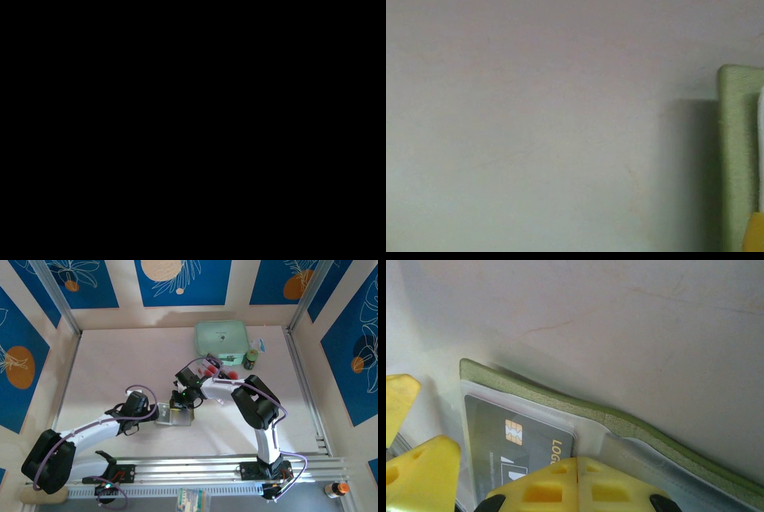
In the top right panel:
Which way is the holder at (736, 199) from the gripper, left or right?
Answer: right
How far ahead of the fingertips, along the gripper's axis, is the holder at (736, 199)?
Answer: about 0.6 inches
